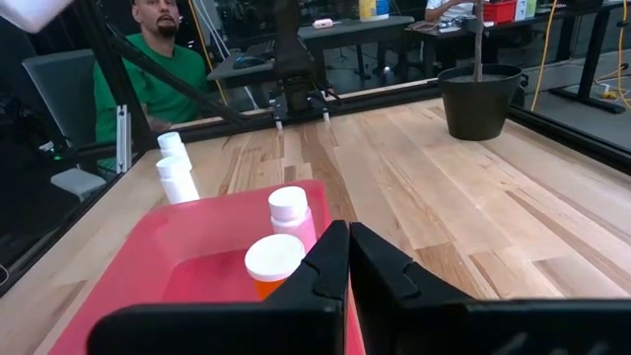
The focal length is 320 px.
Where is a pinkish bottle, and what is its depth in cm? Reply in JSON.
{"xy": [292, 218], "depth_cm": 30.4}
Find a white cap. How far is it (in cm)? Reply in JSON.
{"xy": [274, 255], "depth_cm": 24.1}
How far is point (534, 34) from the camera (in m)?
3.360
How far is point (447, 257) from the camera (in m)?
0.304
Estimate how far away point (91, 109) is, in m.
1.507
